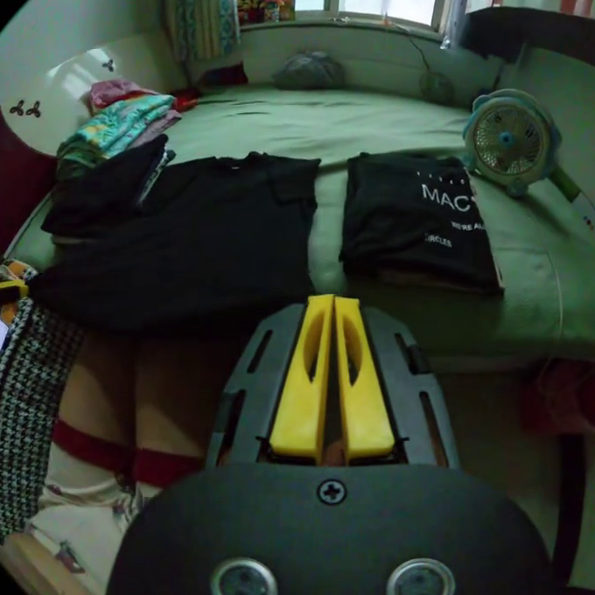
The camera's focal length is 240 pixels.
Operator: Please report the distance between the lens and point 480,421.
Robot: 72.5 cm.
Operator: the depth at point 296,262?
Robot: 48.6 cm.
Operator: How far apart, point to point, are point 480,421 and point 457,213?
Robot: 84.1 cm.
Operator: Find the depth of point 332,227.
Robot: 53.6 cm.
